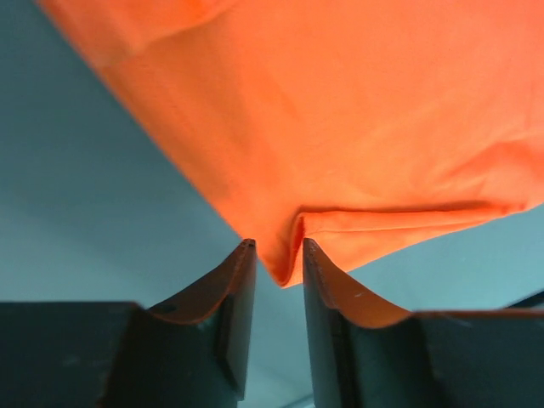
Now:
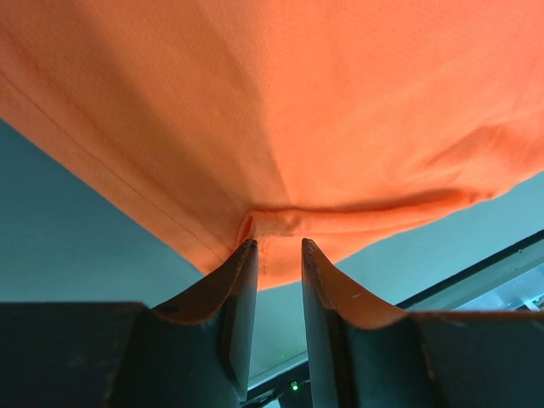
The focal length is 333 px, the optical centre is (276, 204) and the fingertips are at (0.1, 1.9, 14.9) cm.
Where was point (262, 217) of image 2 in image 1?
[310, 216]
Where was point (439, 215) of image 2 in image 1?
[472, 221]
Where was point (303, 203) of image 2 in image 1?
[343, 205]
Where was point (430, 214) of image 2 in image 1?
[461, 220]
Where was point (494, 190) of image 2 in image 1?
[525, 202]
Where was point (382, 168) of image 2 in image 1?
[408, 178]
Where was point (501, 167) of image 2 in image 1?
[526, 180]
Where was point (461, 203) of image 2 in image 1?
[492, 213]
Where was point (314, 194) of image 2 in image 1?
[351, 198]
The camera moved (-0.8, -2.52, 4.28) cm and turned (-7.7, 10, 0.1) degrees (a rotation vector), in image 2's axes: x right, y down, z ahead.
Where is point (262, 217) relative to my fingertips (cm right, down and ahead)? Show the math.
Same point in image 1: (310, 216)
Lens distortion: small
Corrected for the turn = (310, 216) rotated by (7.7, -10, -0.1) degrees = (252, 171)
Shift in y = 171 - 217 = -46 px
Pixels from centre = 171 - 204 = -33 px
Depth = (focal length * move down - pixels from centre * move ahead) / shift = (333 * (-2.52) - (-33) * 4.28) / (-46) = (-839.16 - (-141.24)) / (-46) = -697.92 / (-46) = 15.2 cm
Right of the camera = (x - centre x) * depth / focal length = (262 - 276) * 15.2 / 333 = -0.6 cm
Down from the camera = (y - centre y) * depth / focal length = (217 - 204) * 15.2 / 333 = 0.6 cm
From the fingertips = (right, down, depth) - fingertips = (-0.6, 0.6, 15.2) - (0.1, 1.9, 14.9) = (-0.7, -1.3, 0.3) cm
Between the fingers? maybe
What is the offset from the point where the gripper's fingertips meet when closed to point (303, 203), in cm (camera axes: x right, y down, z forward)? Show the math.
Same point in image 1: (343, 205)
Lens distortion: small
Corrected for the turn = (343, 205) rotated by (7.7, -10, -0.1) degrees = (284, 160)
Shift in y = 160 - 203 = -43 px
Pixels from centre = 160 - 204 = -44 px
Depth = (focal length * move down - pixels from centre * move ahead) / shift = (333 * (-2.52) - (-44) * 4.28) / (-43) = (-839.16 - (-188.32)) / (-43) = -650.84 / (-43) = 15.1 cm
Right of the camera = (x - centre x) * depth / focal length = (303 - 276) * 15.1 / 333 = 1.2 cm
Down from the camera = (y - centre y) * depth / focal length = (203 - 204) * 15.1 / 333 = 0.0 cm
From the fingertips = (right, down, depth) - fingertips = (1.2, 0.0, 15.1) - (0.1, 1.9, 14.9) = (1.1, -1.9, 0.2) cm
Between the fingers? no
